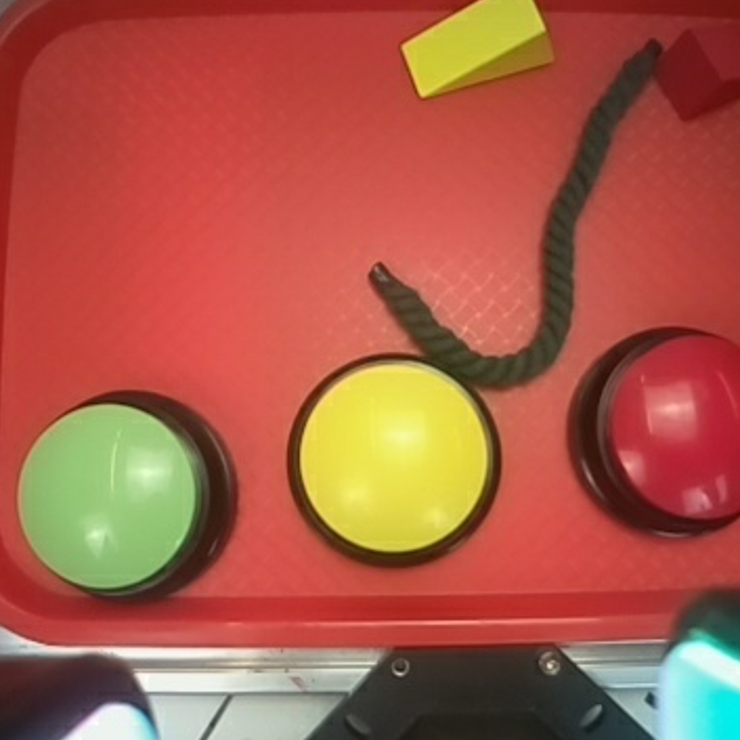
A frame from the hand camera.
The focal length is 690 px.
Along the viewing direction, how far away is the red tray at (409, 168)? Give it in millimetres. Estimated at 308 millimetres.
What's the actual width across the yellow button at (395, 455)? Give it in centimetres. Just about 7.8 centimetres.
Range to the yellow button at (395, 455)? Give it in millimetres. 259 millimetres from the camera.
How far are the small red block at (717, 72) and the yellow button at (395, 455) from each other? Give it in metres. ~0.220 metres
